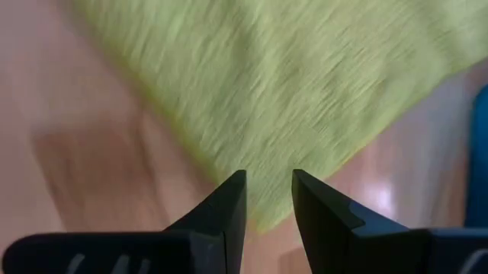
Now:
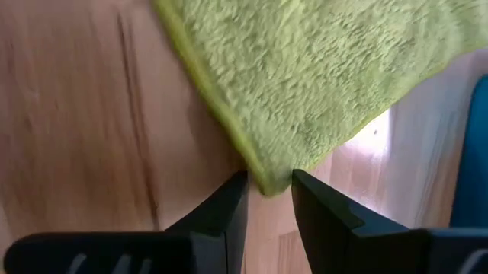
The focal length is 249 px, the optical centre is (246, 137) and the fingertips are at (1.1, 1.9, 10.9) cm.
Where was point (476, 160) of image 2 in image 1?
[481, 167]
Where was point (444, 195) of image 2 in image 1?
[452, 201]
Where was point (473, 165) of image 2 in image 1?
[480, 171]
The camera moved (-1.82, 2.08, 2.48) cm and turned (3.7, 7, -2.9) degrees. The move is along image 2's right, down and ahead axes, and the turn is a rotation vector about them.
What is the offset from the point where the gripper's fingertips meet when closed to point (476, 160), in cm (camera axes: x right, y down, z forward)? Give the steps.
Match in image 1: (481, 167)
Lens distortion: small
Without the rotation = (481, 167) rotated by (-3.7, -7, 2.9) degrees = (429, 190)
Parallax in x = 429 − 476 = -47 px
Pixels from centre = 429 − 246 = 183 px
Depth = (focal length × move right − pixels from centre × move ahead) / parallax = (249 × (-1.82) − 183 × 2.48) / (-47) = (-453.18 − 453.84) / (-47) = -907.02 / (-47) = 19.3 cm
Right of the camera ≈ 18.1 cm
Down from the camera ≈ 1.8 cm
From the fingertips = (right, down, depth) − fingertips = (18.1, 1.8, 19.3) − (1.1, 1.9, 10.9) = (17.0, -0.1, 8.4) cm
Between the fingers? no
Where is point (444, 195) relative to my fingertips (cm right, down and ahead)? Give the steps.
Match in image 1: (452, 201)
Lens distortion: small
Without the rotation = (452, 201) rotated by (-3.7, -7, 2.9) degrees = (405, 221)
Parallax in x = 405 − 444 = -39 px
Pixels from centre = 405 − 246 = 159 px
Depth = (focal length × move right − pixels from centre × move ahead) / parallax = (249 × (-1.82) − 159 × 2.48) / (-39) = (-453.18 − 394.32) / (-39) = -847.5 / (-39) = 21.7 cm
Right of the camera ≈ 17.6 cm
Down from the camera ≈ 5.2 cm
From the fingertips = (right, down, depth) − fingertips = (17.6, 5.2, 21.7) − (1.1, 1.9, 10.9) = (16.5, 3.3, 10.8) cm
Between the fingers? no
